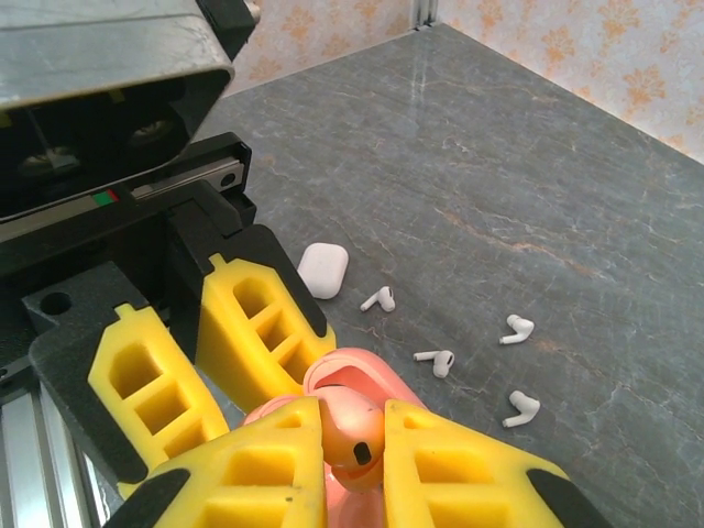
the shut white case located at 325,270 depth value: 40.7 centimeters
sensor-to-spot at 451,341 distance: 37.7 centimeters
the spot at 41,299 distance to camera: 9.6 centimeters
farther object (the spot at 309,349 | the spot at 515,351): the spot at 515,351
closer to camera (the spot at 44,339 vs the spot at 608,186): the spot at 44,339
